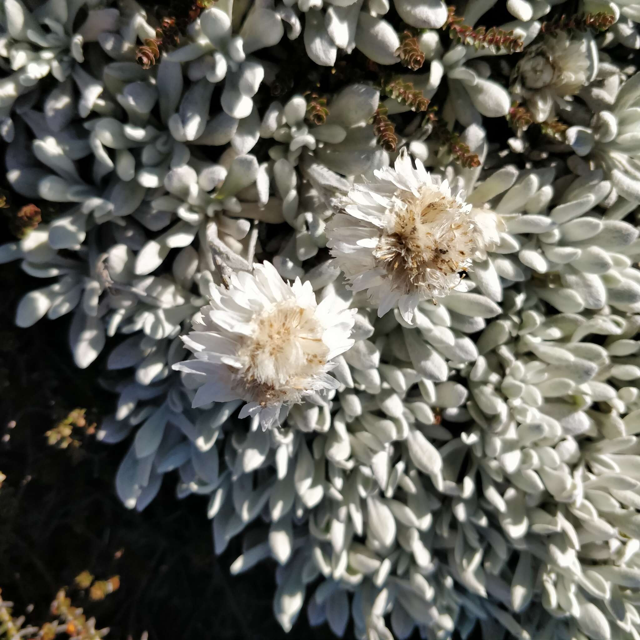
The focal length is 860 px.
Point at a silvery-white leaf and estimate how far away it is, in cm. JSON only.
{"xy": [86, 338], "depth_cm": 17.9}
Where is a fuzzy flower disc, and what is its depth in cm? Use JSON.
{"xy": [264, 343], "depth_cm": 13.8}
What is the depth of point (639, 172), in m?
0.178
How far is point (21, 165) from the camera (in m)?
0.173
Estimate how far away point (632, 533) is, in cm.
18.9
